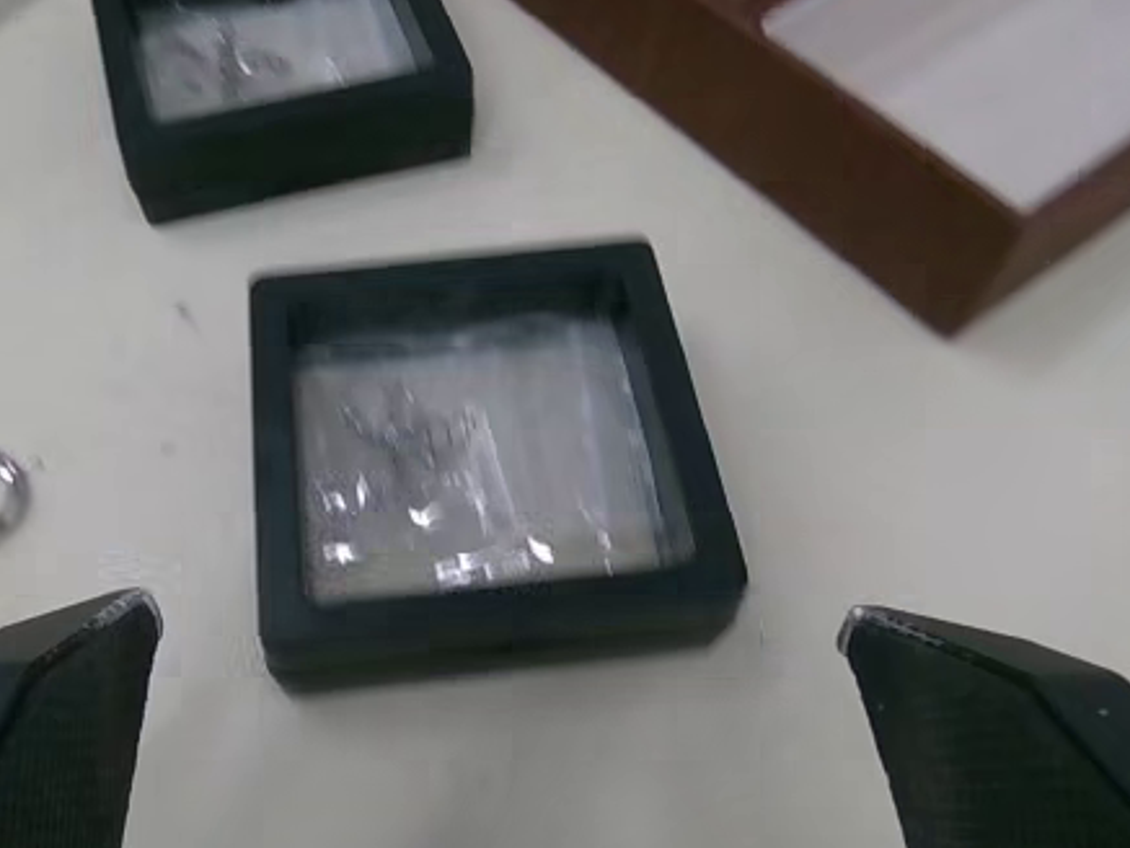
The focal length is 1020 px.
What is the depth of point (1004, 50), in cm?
20.4
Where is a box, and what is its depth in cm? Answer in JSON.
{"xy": [955, 102], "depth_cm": 19.8}
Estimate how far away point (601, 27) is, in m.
0.203
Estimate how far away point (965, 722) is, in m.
0.083
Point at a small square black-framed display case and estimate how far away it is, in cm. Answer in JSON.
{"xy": [277, 63], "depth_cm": 20.4}
